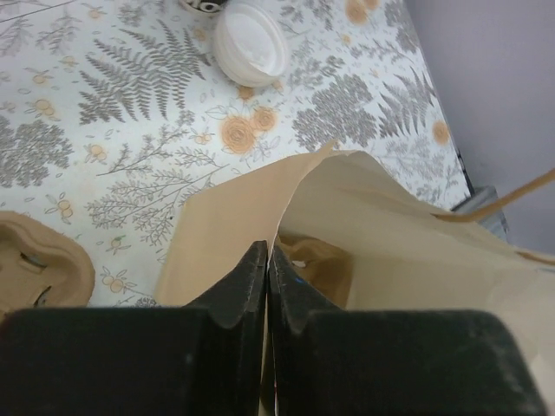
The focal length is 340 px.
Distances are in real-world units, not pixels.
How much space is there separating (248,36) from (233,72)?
0.150 feet

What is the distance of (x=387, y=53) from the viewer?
1.718ft

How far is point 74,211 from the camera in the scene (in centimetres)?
32.1

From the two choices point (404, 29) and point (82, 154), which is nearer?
point (82, 154)

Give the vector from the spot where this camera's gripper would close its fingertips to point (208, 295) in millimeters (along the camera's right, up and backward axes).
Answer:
(-14, -3, 63)

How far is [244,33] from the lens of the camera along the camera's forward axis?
380 millimetres

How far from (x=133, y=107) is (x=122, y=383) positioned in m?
0.37

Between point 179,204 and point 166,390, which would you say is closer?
point 166,390

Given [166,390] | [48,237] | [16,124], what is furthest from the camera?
[16,124]

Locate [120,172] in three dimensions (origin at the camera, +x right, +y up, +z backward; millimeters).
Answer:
(-151, 40, -342)

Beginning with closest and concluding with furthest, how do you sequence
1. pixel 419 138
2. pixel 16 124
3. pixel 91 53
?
pixel 16 124
pixel 91 53
pixel 419 138

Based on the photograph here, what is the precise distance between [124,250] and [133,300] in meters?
0.05

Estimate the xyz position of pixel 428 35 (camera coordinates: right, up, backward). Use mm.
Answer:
(274, 304, -583)

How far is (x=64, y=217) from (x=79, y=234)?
0.02 metres

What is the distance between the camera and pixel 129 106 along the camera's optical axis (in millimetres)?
349

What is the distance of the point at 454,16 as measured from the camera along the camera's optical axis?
0.54 meters

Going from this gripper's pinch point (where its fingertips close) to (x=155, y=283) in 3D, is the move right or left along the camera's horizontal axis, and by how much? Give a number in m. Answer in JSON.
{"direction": "left", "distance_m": 0.117}

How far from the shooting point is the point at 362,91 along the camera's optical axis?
0.50 metres

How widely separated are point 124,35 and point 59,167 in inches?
6.03

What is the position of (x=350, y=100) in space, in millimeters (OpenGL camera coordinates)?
(114, 157, -484)

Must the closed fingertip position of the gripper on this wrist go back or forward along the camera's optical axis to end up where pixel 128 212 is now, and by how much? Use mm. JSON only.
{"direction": "forward", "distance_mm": 193}

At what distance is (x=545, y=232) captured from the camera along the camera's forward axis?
578 mm

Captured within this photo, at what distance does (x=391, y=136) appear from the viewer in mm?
516

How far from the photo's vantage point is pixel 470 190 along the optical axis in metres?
0.60

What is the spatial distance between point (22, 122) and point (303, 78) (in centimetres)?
32.1

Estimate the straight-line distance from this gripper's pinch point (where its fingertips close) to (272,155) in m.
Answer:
0.28

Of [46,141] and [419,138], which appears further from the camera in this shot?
[419,138]
